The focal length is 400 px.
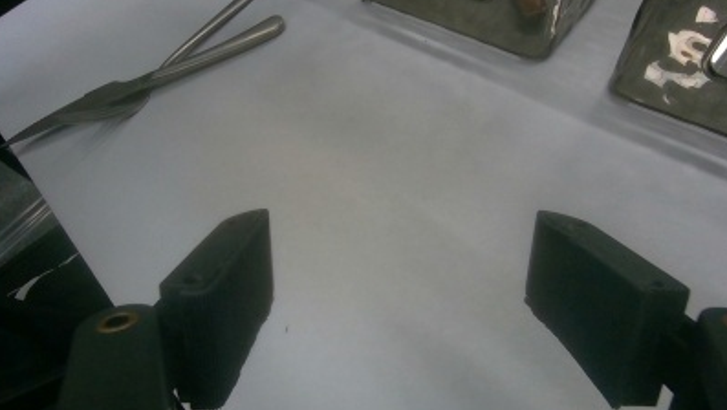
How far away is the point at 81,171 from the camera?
27.9cm

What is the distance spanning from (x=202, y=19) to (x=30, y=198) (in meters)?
1.371

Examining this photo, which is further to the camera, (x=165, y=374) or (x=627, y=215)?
(x=627, y=215)

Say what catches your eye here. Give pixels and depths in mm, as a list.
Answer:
- table (389, 152): 230 mm

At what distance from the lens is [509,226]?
19.5 centimetres

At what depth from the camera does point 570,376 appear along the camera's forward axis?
160 millimetres

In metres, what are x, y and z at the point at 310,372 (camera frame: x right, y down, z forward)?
(-0.024, 0.077, 0.182)

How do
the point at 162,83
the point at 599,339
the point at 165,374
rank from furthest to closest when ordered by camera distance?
the point at 162,83
the point at 599,339
the point at 165,374

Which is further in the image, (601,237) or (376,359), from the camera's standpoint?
(376,359)

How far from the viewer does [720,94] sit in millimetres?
178

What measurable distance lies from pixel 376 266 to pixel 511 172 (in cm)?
8.6

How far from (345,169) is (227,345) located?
166 mm

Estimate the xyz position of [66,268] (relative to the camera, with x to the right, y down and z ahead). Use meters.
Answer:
(-0.232, 0.049, 0.309)

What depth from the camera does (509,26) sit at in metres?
0.228

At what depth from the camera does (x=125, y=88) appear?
0.981 ft

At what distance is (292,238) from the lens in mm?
217

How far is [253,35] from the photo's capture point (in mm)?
300

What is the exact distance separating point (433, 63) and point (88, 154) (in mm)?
250
